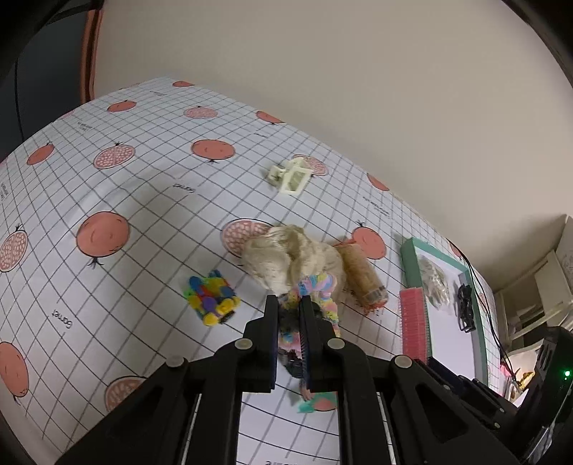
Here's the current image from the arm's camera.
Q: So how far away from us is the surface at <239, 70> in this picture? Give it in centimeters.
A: Approx. 42.4 cm
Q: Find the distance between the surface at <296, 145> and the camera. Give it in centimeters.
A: Approx. 40.9 cm
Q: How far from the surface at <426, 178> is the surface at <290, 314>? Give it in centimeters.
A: Approx. 50.2 cm
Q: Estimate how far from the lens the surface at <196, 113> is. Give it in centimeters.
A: Approx. 36.2 cm
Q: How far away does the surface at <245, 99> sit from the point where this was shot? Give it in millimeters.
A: Approx. 457 mm
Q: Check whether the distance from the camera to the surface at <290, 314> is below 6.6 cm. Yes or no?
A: No
